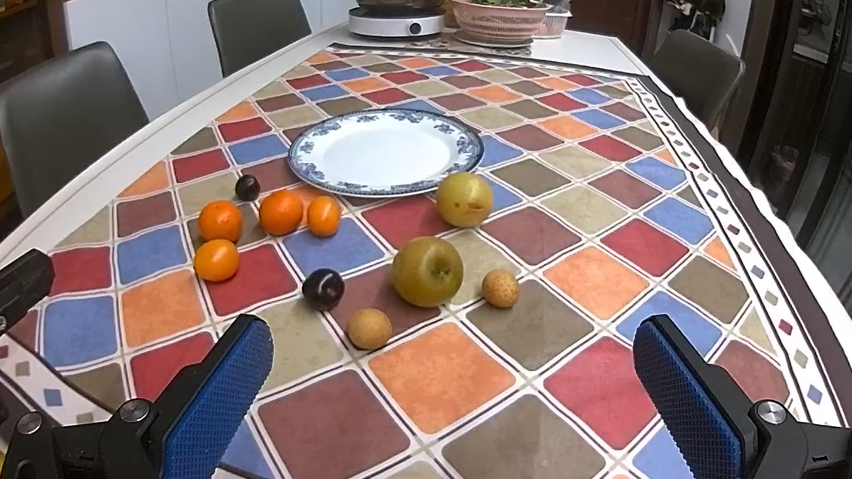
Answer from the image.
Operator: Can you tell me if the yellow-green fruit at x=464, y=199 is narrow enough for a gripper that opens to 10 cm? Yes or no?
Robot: Yes
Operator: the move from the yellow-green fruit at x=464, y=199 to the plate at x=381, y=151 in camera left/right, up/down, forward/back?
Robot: 9.2 cm left, 5.1 cm up, 14.1 cm forward
